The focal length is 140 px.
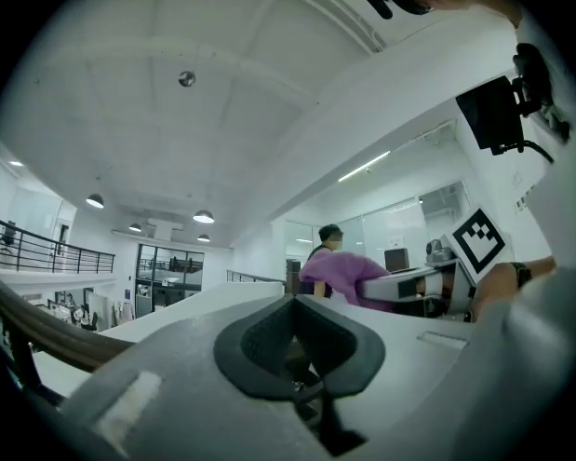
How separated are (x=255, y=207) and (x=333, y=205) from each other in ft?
6.915

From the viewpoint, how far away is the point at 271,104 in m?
1.877

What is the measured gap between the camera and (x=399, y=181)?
88.47 inches

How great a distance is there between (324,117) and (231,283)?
2.430 meters

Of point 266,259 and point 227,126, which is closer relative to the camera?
point 227,126

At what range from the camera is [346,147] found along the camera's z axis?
46.32 inches

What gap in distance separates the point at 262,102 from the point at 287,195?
1.671 m

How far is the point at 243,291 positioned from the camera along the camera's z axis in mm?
1605

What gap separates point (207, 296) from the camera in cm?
138.2

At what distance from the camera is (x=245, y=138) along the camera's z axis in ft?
8.302

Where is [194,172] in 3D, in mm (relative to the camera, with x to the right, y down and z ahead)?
(-2563, -1566, 3299)

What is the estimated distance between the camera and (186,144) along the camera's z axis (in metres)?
2.447

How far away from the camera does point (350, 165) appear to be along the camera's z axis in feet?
4.018

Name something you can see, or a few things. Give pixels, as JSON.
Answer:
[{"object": "cloth", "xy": [343, 270]}, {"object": "rail", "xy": [37, 338]}]

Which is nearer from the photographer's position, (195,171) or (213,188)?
(195,171)

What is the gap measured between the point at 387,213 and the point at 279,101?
288.9 centimetres

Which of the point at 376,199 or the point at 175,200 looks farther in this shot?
the point at 175,200

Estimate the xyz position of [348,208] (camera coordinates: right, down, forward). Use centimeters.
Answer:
(151.5, -55.7, 332.4)
